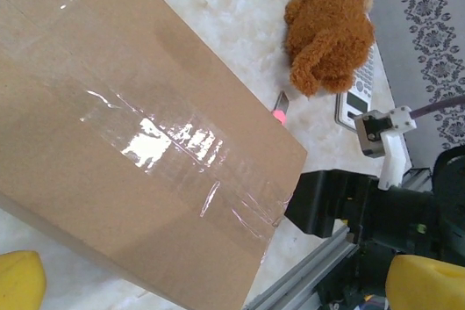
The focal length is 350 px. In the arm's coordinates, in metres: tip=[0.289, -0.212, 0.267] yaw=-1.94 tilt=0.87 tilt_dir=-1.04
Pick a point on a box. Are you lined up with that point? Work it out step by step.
Box: at (90, 116)
Going straight down, the gripper lands at: (106, 245)
Gap right in the image ≈ -0.012 m
Gap up in the image ≈ 0.061 m
Image right, in the arm's axes = (cos(yaw), sin(yaw)) = (cos(-1.94), sin(-1.94)) = (-0.361, -0.933)
Image up, in the arm's axes = (-sin(yaw), cos(yaw)) = (0.933, -0.361)
Move = gap right · image right + gap up · image up = -0.012 · (-0.361, -0.933) + 0.061 · (0.933, -0.361) = (0.061, -0.011) m
Goal = tip + move = (0.289, -0.212) + (0.061, -0.011) = (0.350, -0.223) m
Length of the move = √(0.061² + (-0.011)²) = 0.062 m
Lined up (within 0.02 m)? 0.062 ≥ 0.02, so no
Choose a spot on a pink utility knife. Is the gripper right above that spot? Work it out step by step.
Pink utility knife: at (282, 106)
Going straight down, the gripper lands at: (106, 245)
Gap right in the image ≈ 0.288 m
Gap up in the image ≈ 0.159 m
Image right, in the arm's axes = (cos(yaw), sin(yaw)) = (cos(-1.94), sin(-1.94)) = (-0.361, -0.933)
Image up, in the arm's axes = (-sin(yaw), cos(yaw)) = (0.933, -0.361)
Move = gap right · image right + gap up · image up = 0.288 · (-0.361, -0.933) + 0.159 · (0.933, -0.361) = (0.044, -0.326) m
Goal = tip + move = (0.289, -0.212) + (0.044, -0.326) = (0.333, -0.538) m
Length of the move = √(0.044² + (-0.326)²) = 0.329 m
Lined up (within 0.02 m)? 0.329 ≥ 0.02, so no
